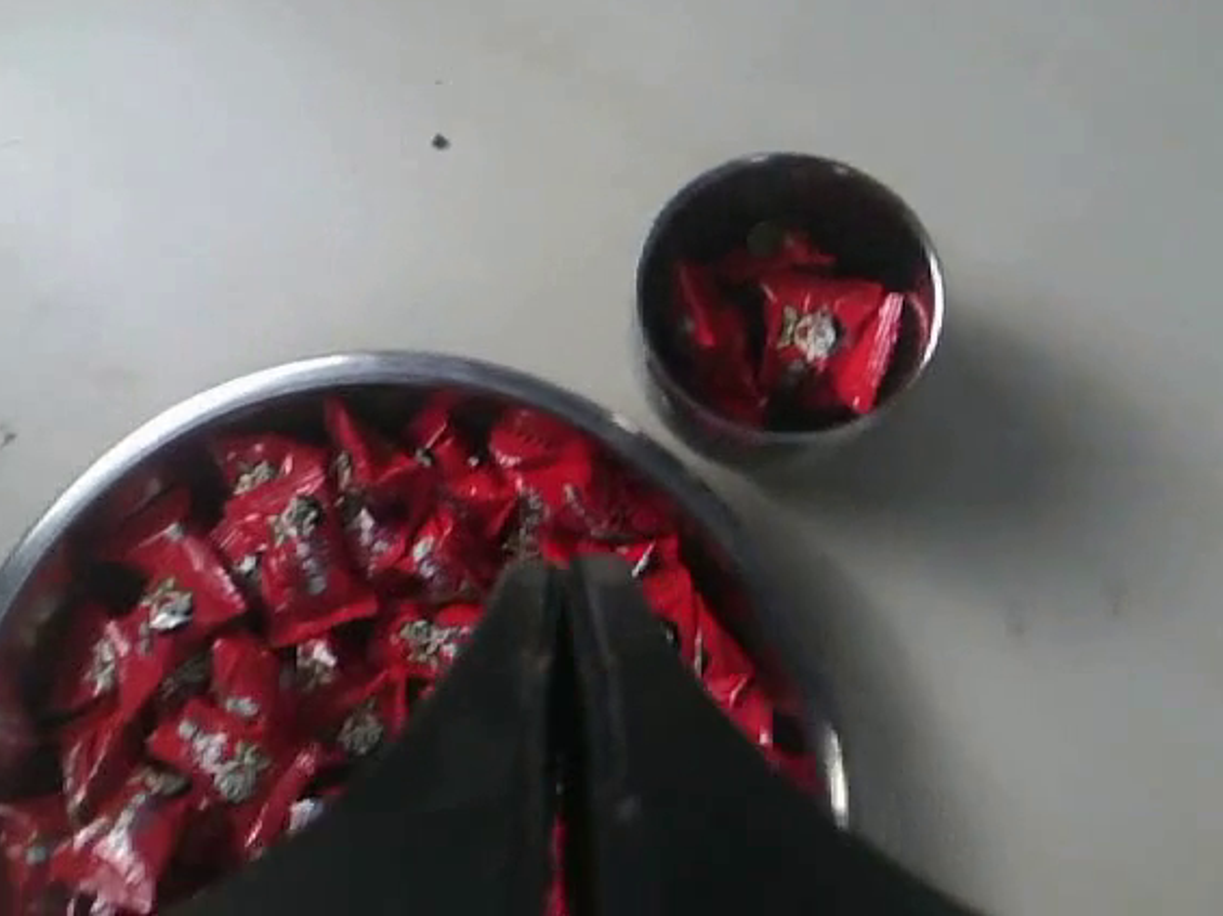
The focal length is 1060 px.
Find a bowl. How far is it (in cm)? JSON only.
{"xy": [849, 213], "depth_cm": 24.4}
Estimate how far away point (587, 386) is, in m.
0.312
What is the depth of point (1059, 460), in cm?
29.0
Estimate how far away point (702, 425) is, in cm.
23.7
